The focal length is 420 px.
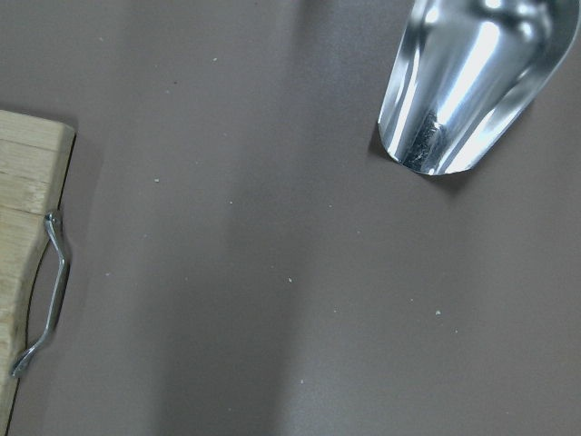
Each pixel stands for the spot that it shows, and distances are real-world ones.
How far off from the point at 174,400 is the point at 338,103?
239mm

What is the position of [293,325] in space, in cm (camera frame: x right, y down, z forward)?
(0.1, 7.6, 29.4)

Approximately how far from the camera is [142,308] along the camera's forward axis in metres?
0.30

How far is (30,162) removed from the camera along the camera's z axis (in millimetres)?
289

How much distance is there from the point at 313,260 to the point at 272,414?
0.364 feet

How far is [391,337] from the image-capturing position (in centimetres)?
29.1

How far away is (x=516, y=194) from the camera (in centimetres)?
29.1

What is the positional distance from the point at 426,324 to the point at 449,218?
7.5 centimetres

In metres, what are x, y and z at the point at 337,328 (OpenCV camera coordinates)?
(0.032, 0.078, 0.292)

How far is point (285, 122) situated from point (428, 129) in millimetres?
98

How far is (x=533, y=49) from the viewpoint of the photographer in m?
0.27

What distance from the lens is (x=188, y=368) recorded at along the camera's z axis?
29.6 cm

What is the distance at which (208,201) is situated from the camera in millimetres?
300

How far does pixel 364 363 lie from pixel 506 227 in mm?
136

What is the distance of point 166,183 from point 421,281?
193 millimetres

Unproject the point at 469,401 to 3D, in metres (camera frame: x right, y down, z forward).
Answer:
(0.122, 0.126, 0.287)

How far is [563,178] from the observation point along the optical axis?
0.951 ft

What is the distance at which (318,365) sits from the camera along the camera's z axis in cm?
29.2
